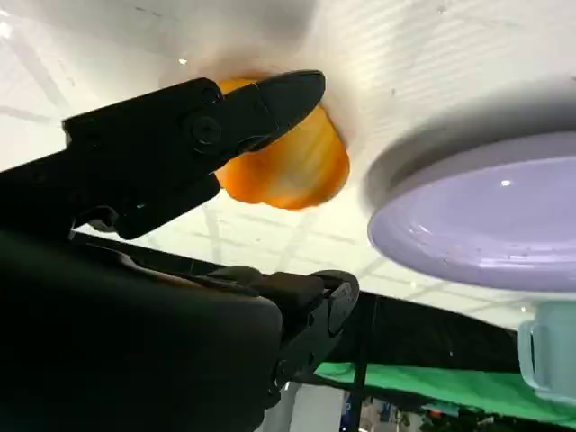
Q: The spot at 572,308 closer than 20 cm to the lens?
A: no
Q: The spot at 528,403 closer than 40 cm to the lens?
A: no
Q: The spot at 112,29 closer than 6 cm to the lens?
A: no
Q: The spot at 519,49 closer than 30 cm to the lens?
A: yes
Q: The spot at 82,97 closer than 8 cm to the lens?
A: no
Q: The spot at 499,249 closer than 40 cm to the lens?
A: yes
